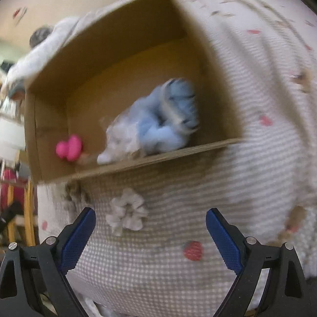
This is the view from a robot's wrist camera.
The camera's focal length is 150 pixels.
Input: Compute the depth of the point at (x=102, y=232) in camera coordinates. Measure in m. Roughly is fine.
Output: ~0.19 meters.
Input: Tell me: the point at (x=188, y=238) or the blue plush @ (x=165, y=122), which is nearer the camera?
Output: The point at (x=188, y=238).
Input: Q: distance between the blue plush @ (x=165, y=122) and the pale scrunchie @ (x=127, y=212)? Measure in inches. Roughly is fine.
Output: ~4 inches.
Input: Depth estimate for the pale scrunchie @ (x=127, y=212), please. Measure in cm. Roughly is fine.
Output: ~16 centimeters.
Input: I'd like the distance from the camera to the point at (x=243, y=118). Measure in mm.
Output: ~164 millimeters.
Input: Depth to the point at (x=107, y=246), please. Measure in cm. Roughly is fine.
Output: ~18 centimeters.
